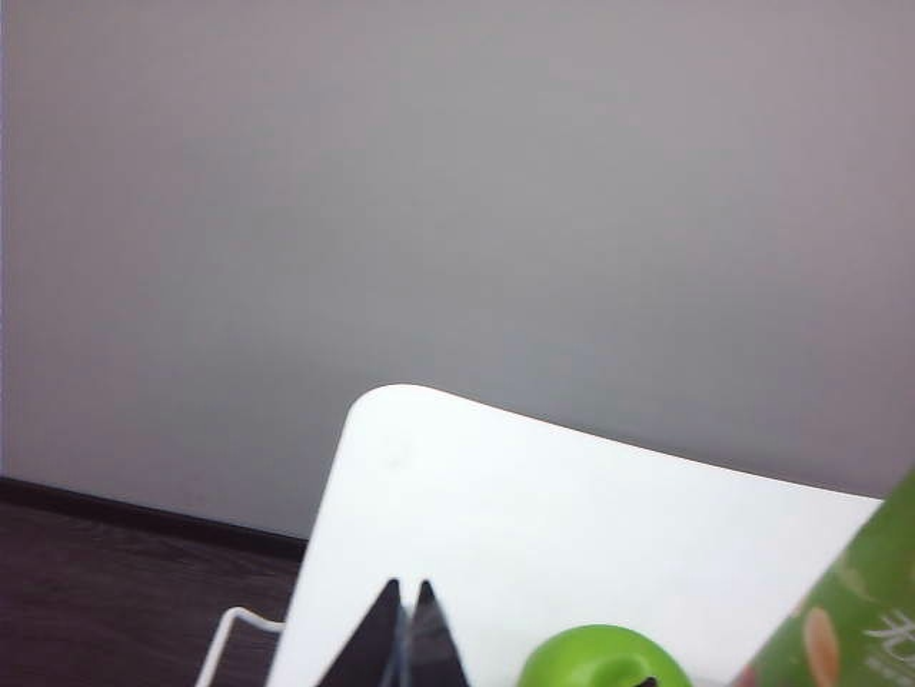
**Question:** Determine the left-right offset of the apple near [592, 654] from the fingertips.
**Answer:** 59 millimeters to the right

**Question:** tcp to the apple near [592, 654] along the approach axis, how far
**Answer:** 110 millimeters

